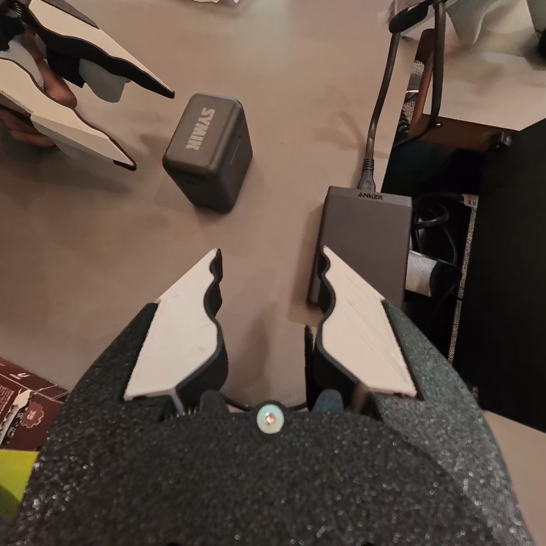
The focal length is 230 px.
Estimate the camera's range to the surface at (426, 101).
Around 0.236 metres.
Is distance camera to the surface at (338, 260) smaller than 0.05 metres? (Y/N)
N.
